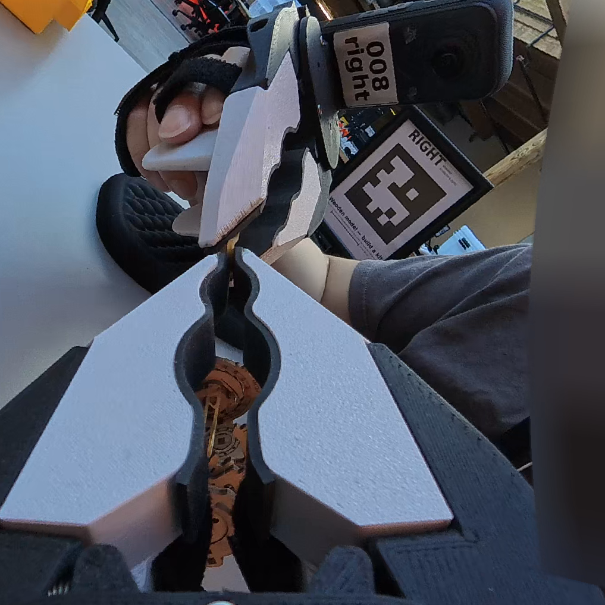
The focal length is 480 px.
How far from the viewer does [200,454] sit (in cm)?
7.3

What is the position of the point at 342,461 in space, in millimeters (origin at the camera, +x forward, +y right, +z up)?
(74, 6, -24)

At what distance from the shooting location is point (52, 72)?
1.348ft

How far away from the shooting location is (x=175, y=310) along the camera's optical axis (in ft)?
0.339

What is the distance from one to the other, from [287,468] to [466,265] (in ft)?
1.342

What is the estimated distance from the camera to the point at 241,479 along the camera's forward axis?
0.189m

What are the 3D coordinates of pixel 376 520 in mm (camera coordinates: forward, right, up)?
(67, 9, -29)

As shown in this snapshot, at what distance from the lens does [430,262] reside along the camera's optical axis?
47.4 cm

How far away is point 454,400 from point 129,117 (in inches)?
11.78

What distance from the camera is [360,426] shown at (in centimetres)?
8.0

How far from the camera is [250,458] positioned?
2.99 inches

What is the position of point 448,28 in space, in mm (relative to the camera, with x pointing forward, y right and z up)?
(222, 62, 121)

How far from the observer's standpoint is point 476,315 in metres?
0.406

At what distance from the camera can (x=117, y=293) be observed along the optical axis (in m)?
0.303
